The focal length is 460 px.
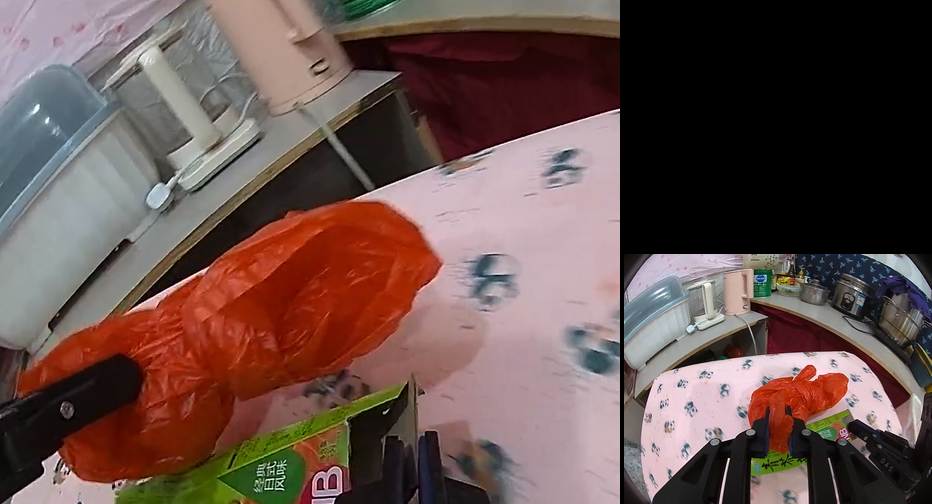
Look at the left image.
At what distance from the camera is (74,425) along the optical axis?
134 millimetres

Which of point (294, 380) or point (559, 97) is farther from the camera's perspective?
point (559, 97)

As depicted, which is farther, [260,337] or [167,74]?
[167,74]

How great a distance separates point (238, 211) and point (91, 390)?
17.28 inches

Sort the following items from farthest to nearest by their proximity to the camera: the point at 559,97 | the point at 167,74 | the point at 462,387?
the point at 167,74, the point at 559,97, the point at 462,387

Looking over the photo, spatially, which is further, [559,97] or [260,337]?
[559,97]

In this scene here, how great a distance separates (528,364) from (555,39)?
14.15 inches

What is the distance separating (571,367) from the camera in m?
0.141

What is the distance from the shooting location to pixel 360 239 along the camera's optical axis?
149 millimetres

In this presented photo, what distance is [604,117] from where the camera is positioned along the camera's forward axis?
22.9 cm

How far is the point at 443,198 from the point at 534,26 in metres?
0.230

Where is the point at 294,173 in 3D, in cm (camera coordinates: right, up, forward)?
(-2.1, 9.7, 57.2)

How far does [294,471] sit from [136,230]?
0.606 metres

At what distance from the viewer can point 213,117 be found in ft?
2.146

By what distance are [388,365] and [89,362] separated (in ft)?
0.409

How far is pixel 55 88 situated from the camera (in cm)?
61.1

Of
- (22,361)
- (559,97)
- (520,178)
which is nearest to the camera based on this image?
(520,178)

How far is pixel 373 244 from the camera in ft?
0.488

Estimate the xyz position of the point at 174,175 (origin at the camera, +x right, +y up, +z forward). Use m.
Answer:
(-0.214, 0.123, 0.699)

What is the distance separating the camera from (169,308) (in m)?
0.175

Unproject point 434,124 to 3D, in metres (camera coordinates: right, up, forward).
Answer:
(0.198, 0.218, 0.746)

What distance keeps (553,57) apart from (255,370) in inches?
17.56

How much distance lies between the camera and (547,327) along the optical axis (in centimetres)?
15.9
